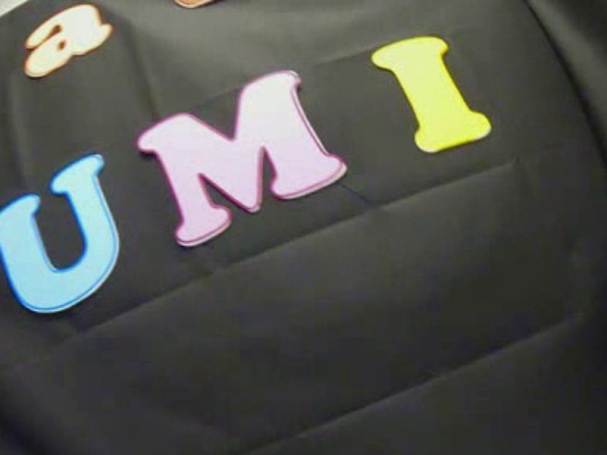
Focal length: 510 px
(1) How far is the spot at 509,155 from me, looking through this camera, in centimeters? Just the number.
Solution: 92.9
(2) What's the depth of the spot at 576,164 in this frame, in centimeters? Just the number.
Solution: 90.9
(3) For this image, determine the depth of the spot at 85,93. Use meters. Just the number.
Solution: 1.098
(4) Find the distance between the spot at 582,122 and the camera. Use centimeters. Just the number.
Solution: 92.7
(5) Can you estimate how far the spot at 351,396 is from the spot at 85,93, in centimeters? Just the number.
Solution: 96.8
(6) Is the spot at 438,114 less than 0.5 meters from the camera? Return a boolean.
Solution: False
